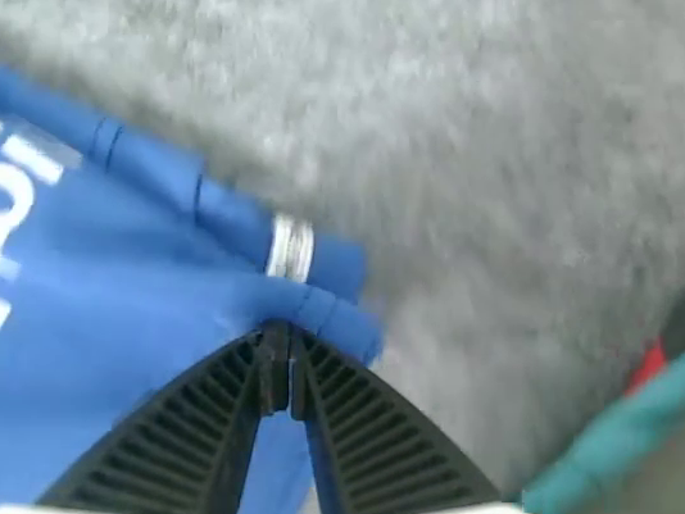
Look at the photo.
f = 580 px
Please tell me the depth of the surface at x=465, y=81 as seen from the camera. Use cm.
approximately 14.6 cm
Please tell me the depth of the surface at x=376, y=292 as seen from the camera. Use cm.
approximately 15.7 cm
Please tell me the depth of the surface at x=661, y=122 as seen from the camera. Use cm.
approximately 15.2 cm
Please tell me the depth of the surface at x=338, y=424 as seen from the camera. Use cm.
approximately 10.2 cm
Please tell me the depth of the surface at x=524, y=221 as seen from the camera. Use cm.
approximately 15.6 cm
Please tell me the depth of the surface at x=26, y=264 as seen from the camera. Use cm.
approximately 12.7 cm
